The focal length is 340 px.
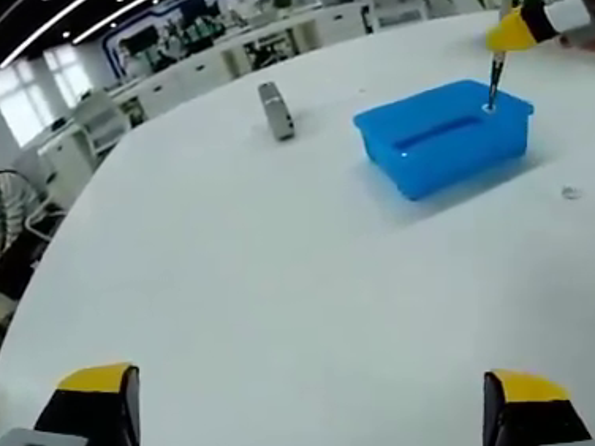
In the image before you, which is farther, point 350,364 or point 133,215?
point 133,215

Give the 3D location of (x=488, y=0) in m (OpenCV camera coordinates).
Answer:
(0.438, -0.516, 0.554)

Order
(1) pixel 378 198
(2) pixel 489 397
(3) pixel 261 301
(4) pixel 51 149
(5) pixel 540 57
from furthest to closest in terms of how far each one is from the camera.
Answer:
1. (4) pixel 51 149
2. (5) pixel 540 57
3. (1) pixel 378 198
4. (3) pixel 261 301
5. (2) pixel 489 397

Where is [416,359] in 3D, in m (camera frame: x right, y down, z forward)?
(0.074, 0.087, 0.188)

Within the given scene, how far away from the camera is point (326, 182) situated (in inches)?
14.65

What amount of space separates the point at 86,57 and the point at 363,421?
21.950 feet

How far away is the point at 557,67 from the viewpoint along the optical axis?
1.401 feet

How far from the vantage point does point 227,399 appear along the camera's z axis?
8.22 inches

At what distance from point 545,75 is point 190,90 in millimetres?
2565

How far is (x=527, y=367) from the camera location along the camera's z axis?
5.96 inches

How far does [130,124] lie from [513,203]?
10.001ft

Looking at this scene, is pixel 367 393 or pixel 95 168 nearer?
pixel 367 393

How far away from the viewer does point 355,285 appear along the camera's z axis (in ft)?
0.823

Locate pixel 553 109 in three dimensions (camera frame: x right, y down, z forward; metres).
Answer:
(0.342, -0.150, 0.333)

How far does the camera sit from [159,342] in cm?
26.9

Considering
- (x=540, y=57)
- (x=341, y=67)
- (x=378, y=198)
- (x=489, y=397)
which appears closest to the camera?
(x=489, y=397)

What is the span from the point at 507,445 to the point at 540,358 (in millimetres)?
133

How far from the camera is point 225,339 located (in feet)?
0.825

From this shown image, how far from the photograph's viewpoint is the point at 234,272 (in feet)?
1.013

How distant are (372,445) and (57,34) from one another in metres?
6.828

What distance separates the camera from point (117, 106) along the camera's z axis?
2538mm

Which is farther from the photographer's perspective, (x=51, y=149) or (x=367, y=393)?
(x=51, y=149)

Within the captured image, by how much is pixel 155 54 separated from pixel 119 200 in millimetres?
5231
